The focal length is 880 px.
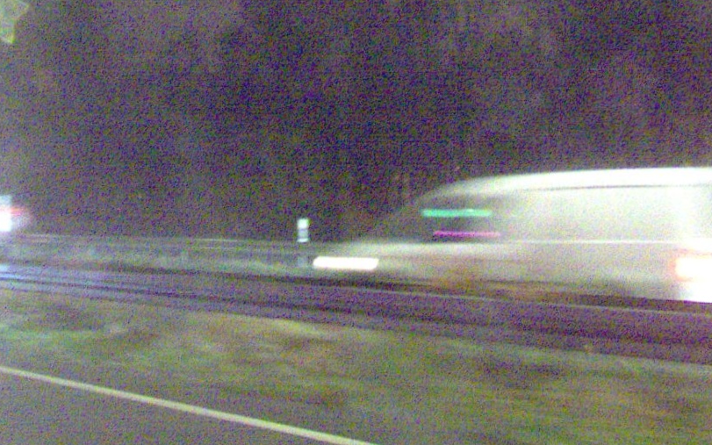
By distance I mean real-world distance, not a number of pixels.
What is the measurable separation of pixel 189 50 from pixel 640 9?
80.0 feet

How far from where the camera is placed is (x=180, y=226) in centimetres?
2903

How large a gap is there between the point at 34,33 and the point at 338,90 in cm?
1443

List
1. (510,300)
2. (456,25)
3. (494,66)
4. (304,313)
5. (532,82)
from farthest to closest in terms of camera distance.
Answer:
1. (456,25)
2. (494,66)
3. (532,82)
4. (304,313)
5. (510,300)

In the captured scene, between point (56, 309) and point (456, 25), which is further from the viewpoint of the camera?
point (456, 25)

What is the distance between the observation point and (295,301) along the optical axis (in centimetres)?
744

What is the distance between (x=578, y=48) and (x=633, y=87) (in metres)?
5.45

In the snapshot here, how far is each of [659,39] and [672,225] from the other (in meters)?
22.5

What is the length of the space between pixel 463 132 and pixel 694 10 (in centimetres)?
2324

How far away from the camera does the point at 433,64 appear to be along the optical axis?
38530 mm

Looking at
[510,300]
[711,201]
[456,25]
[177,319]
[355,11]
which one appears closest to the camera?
[510,300]

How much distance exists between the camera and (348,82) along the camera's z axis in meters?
29.9

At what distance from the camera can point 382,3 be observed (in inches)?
1507

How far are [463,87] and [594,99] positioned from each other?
2460 cm

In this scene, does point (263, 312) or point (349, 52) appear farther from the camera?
point (349, 52)

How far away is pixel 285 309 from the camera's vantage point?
7468 millimetres

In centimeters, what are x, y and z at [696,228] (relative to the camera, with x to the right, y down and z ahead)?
(311, 4, 856)

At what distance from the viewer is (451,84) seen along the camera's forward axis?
174 ft

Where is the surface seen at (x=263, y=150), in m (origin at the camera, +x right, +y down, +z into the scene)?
(-3.09, -2.33, 28.75)

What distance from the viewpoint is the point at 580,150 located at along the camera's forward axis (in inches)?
1257

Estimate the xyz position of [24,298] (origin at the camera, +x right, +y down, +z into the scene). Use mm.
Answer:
(-3935, 887, 10043)

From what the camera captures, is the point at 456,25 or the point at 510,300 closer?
the point at 510,300

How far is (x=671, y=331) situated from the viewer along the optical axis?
19.0ft
